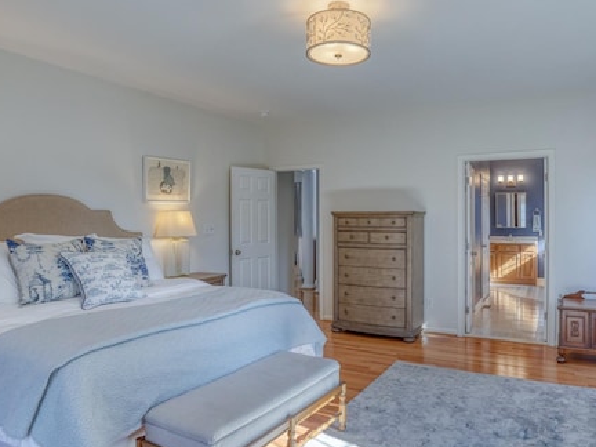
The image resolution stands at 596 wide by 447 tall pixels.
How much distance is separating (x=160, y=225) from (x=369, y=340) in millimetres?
2423

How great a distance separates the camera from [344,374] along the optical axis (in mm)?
3719

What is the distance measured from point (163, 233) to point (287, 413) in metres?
2.60

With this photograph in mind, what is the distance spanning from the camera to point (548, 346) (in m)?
4.29

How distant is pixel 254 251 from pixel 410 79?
2.80 meters

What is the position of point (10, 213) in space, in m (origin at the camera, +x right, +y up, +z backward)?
(-2.06, 0.08, -3.41)

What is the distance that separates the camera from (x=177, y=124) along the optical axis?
478 cm

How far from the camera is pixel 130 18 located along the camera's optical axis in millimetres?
2789

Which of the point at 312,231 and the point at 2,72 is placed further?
the point at 312,231

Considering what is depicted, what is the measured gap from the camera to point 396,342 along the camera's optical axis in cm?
461

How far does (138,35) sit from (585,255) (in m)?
4.28

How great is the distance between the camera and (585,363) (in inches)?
149

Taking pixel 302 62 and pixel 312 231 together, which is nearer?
pixel 302 62

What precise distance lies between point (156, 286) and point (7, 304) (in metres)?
0.92

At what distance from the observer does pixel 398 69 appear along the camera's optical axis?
11.8 ft

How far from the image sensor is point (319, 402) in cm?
245

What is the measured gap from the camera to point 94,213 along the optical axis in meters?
3.96

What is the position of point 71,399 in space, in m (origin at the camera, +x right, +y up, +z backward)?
(-0.90, -0.70, -1.88)

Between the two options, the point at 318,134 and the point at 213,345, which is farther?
the point at 318,134

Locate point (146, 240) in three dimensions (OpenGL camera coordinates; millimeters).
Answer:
(-1273, -145, -3944)

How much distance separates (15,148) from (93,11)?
1.37 m

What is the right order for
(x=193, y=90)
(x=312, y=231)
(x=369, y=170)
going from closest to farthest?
(x=193, y=90) → (x=369, y=170) → (x=312, y=231)

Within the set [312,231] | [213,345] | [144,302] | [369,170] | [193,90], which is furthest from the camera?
[312,231]
